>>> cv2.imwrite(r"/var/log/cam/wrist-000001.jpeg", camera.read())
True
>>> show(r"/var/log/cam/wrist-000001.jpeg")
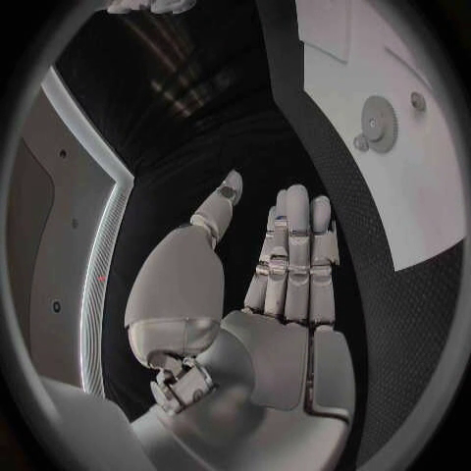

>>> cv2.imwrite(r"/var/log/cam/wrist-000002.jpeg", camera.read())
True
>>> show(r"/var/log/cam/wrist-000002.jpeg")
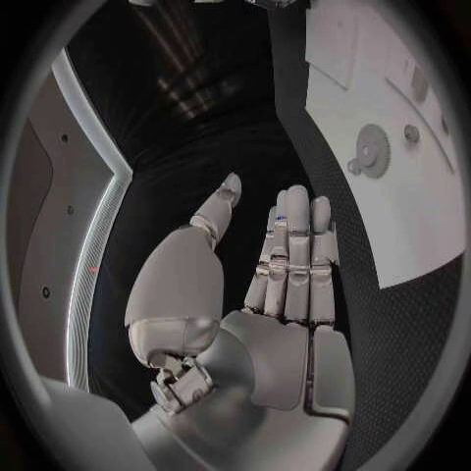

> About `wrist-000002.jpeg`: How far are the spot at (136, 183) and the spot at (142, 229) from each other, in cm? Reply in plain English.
The segment joining the spot at (136, 183) and the spot at (142, 229) has a length of 77.4 centimeters.
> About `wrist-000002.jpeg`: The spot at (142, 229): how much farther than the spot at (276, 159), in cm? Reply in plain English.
Along the viewing axis, the spot at (142, 229) lies beyond the spot at (276, 159) by 16.8 centimeters.
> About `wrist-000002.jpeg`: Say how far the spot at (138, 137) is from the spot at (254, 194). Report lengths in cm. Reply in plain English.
Straight-line distance, the spot at (138, 137) to the spot at (254, 194): 168.6 centimeters.
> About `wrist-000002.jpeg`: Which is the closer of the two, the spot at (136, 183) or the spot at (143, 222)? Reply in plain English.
Depth-wise, of the spot at (136, 183) and the spot at (143, 222), the nearer is the spot at (143, 222).
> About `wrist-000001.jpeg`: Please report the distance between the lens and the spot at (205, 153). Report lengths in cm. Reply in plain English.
The distance from the camera to the spot at (205, 153) is 115.9 centimeters.
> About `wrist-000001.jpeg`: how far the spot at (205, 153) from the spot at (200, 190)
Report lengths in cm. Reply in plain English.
The straight-line distance between the spot at (205, 153) and the spot at (200, 190) is 35.1 centimeters.
